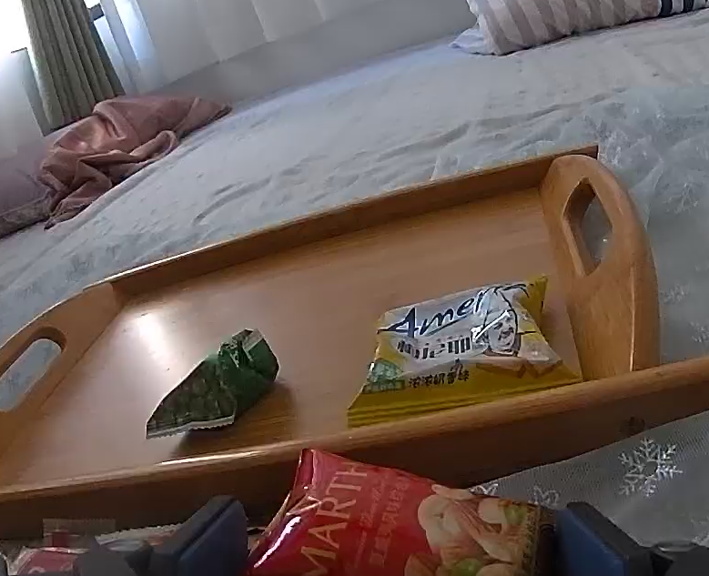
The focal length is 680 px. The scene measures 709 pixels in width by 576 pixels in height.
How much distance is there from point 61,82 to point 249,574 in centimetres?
178.3

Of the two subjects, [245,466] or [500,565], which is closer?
[500,565]

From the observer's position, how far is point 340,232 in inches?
17.02

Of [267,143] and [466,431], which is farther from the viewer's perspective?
[267,143]

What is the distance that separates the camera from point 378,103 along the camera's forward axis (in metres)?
0.97

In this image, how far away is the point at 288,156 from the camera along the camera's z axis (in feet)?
2.73

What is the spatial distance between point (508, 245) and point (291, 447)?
17.7 cm

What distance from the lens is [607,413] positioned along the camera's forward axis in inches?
7.04

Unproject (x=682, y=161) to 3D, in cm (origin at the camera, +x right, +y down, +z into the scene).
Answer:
(18.1, -7.4, 34.5)

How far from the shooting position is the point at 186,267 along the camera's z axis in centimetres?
46.4

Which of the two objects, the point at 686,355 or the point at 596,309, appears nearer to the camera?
the point at 686,355

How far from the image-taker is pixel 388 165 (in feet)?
1.91

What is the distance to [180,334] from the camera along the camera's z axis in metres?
0.38

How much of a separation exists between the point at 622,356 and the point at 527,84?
65.5 centimetres

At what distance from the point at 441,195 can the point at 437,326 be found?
183 millimetres

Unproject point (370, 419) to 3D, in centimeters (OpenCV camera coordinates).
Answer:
(0.5, 4.1, 21.1)

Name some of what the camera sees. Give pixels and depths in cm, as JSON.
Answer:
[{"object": "red nut bag", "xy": [410, 569], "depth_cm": 11.8}]

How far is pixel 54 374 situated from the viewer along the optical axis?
38.7 cm
